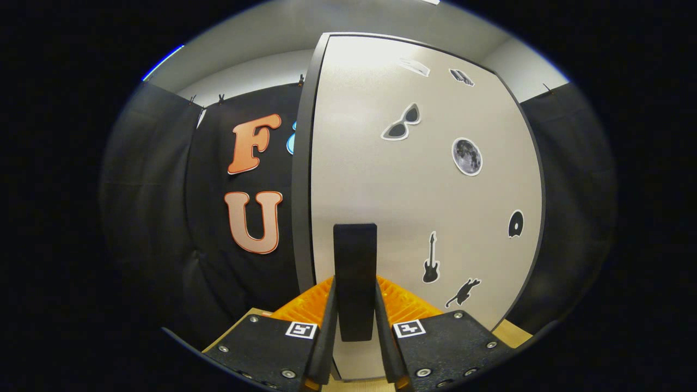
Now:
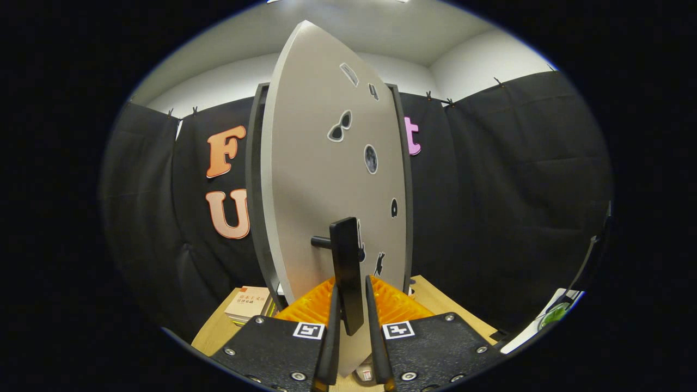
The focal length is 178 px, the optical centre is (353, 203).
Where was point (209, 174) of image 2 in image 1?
[231, 170]
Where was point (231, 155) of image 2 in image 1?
[260, 148]
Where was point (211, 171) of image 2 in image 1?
[234, 166]
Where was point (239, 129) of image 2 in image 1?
[273, 118]
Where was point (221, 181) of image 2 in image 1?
[245, 179]
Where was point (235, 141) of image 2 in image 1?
[267, 131]
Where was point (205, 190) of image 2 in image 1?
[224, 189]
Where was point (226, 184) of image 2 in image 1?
[252, 183]
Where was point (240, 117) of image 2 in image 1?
[276, 104]
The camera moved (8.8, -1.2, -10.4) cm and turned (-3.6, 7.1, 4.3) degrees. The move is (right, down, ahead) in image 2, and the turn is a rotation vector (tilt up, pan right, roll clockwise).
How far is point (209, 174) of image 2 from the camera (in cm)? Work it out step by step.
In image 1: (231, 170)
Lens distortion: too large to triangulate
Depth: about 66.7 cm
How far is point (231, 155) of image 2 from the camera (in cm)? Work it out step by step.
In image 1: (260, 148)
Lens distortion: too large to triangulate
Depth: about 67.9 cm
